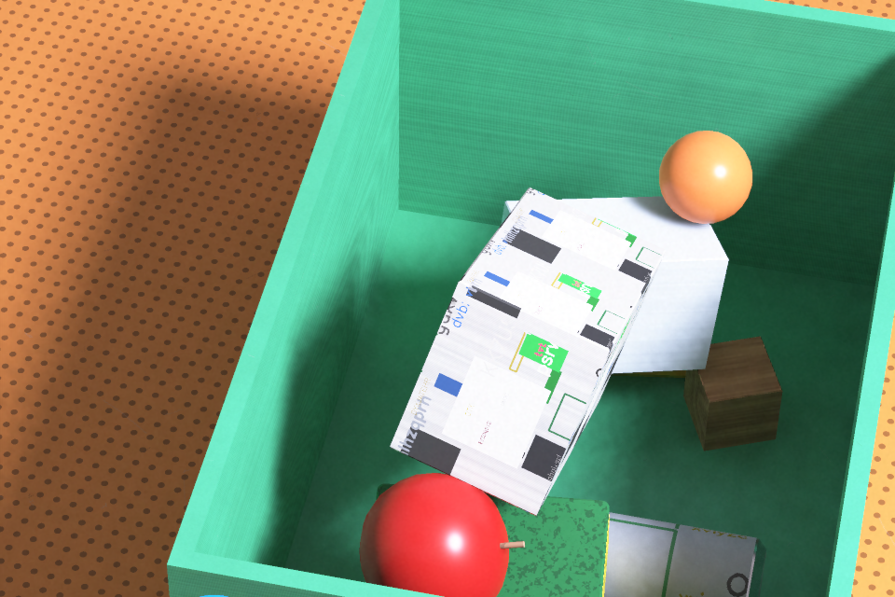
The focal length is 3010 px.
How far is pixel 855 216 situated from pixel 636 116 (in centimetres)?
11.9

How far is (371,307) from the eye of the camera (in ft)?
4.87

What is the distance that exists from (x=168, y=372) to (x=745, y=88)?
30.9 centimetres

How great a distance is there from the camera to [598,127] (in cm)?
146.0

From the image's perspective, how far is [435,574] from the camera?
120.9 centimetres

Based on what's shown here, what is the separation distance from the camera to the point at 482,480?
1.23 m

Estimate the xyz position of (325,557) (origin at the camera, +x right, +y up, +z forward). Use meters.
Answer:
(-0.056, -0.118, 1.376)

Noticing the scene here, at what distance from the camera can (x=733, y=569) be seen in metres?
1.31

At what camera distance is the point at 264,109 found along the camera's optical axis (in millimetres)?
1584

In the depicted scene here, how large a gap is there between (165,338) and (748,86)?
0.31 m

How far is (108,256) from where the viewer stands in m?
1.51

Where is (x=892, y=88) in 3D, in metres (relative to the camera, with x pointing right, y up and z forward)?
(0.208, 0.098, 1.402)

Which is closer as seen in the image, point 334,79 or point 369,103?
point 369,103

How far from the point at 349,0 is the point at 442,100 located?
0.20 meters

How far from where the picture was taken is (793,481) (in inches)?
55.53

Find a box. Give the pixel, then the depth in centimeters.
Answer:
[527,350], 120.8 centimeters

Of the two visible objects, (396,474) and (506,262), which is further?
(396,474)

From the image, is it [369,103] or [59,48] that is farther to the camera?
[59,48]
